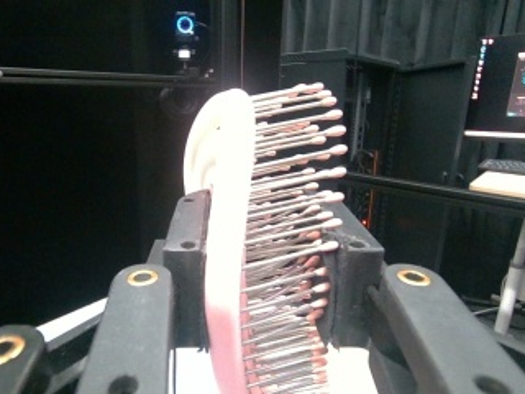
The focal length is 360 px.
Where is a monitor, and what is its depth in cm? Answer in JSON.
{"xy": [522, 94], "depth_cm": 119.0}
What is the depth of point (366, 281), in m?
0.078
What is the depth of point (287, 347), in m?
0.089
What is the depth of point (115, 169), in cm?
122.9
